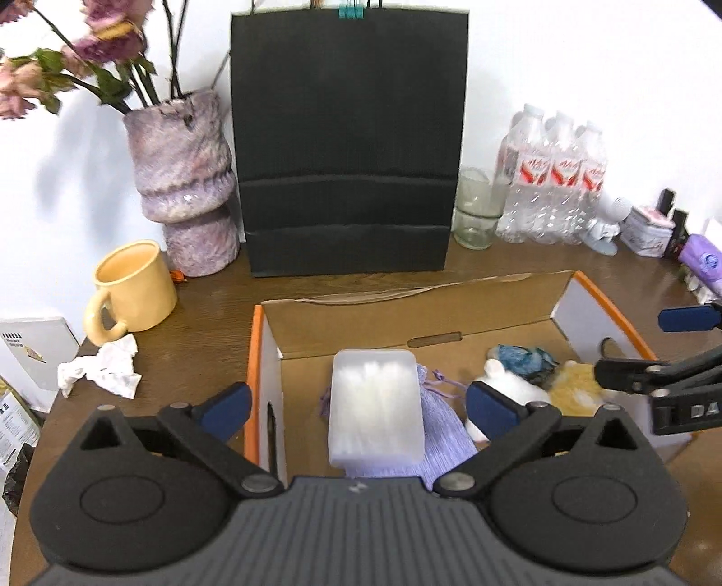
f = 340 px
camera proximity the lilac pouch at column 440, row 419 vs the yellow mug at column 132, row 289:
The lilac pouch.
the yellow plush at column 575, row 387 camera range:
21.7 centimeters.
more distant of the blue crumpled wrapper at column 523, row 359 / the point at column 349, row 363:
The blue crumpled wrapper at column 523, row 359.
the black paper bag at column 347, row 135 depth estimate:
33.1 centimeters.
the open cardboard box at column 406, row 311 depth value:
30.5 centimeters.
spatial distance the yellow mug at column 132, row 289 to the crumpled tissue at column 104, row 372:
9.8 centimeters.
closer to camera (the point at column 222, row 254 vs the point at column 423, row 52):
The point at column 423, row 52.
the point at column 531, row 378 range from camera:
26.7 centimeters.
